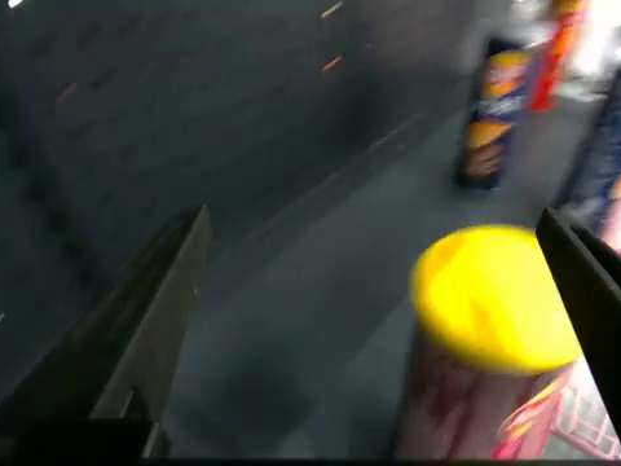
1. Camera-wise, point column 122, row 78 or point column 377, row 405, which is closer? Reply in plain English.
Looking at point column 122, row 78 and point column 377, row 405, the camera sits closer to point column 122, row 78.
2. depth of point column 83, row 216
I need it in millimeters. A rough figure will do. Reply in plain English.
Point column 83, row 216 sits 303 millimeters from the camera.
3. Where along the depth axis is point column 109, row 62, counting from the camera? I need it in millimeters. A rough figure will do. Reply in plain English.
The camera sees point column 109, row 62 at a depth of 279 millimeters.
4. Are the camera and point column 224, row 307 more than 1000 millimeters apart?
no
5. In this picture, how far from the camera is point column 79, row 127? I need it in millimeters. A rough figure will do. Reply in plain English.
The estimated depth of point column 79, row 127 from the camera is 280 millimeters.
